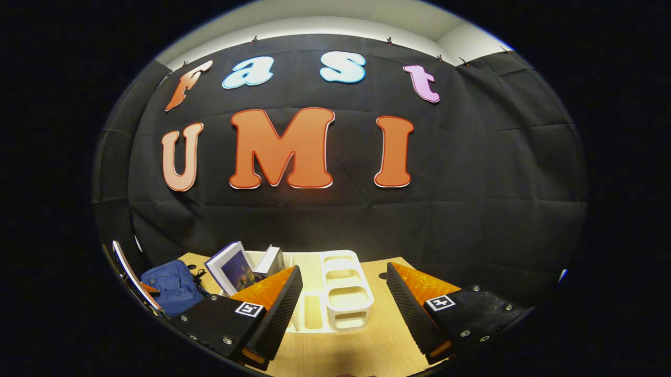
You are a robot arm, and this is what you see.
Given pixel (392, 224) and pixel (298, 313), the farther one from the lens is pixel (392, 224).
The distance between the lens and the black cloth wall at (472, 209) is 25.4 in.
In this photo, of pixel (413, 148) and pixel (212, 274), the more distant one is pixel (413, 148).
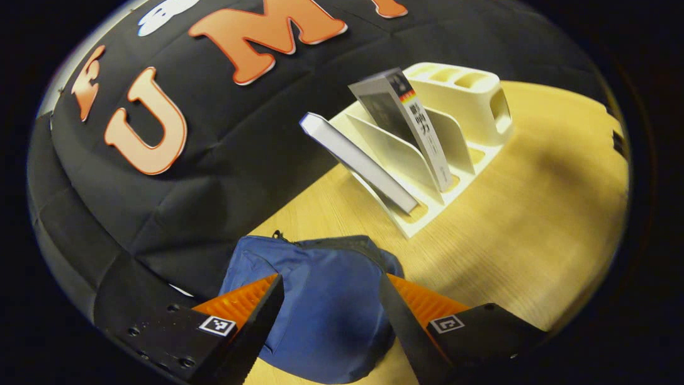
Given pixel (423, 313) and the white pen-holder block at (465, 101), the farther one from the lens is the white pen-holder block at (465, 101).
The distance between the lens and the white bookshelf at (452, 137) is 11.6 in.
In this photo, of pixel (332, 190) and pixel (263, 75), the more distant one is pixel (332, 190).
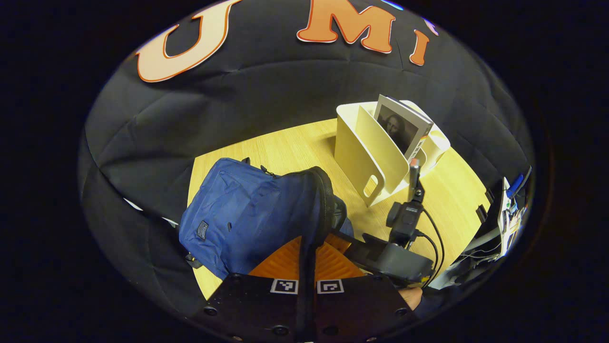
Given pixel (240, 146) and the blue schoolbag at (242, 216), the farther one from the lens is pixel (240, 146).
The distance between the lens and pixel (406, 171) is 11.9 in.
In this photo, of the white bookshelf at (361, 147) and pixel (343, 111), the more distant one is pixel (343, 111).
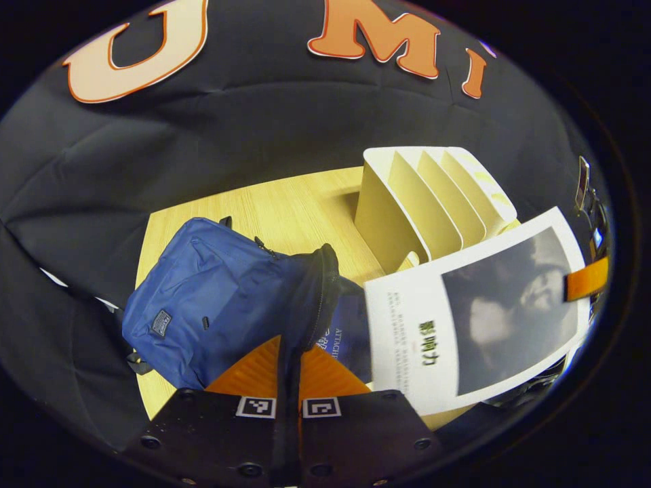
Given the wooden counter at (285, 210) and the cream bookshelf at (427, 203), the farther one from the lens is the wooden counter.
The distance between the lens and pixel (119, 282) is 18.8 in.
